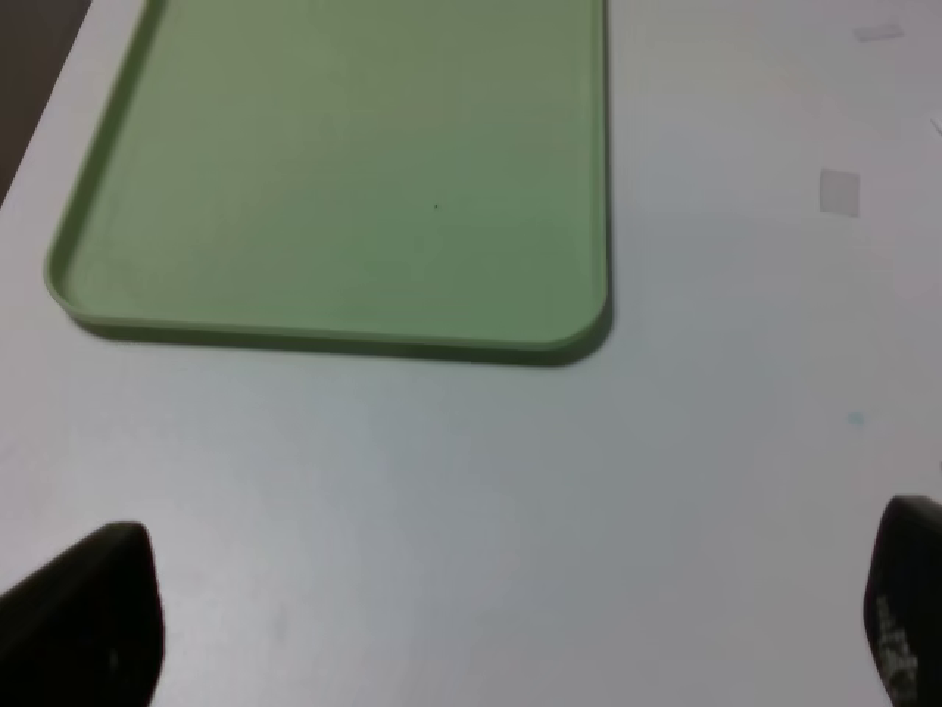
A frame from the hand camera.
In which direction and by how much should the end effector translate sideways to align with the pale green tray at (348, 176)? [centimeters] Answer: 6.6 centimeters left or so.
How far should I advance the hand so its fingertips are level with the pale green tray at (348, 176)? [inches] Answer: About 13.4 inches.
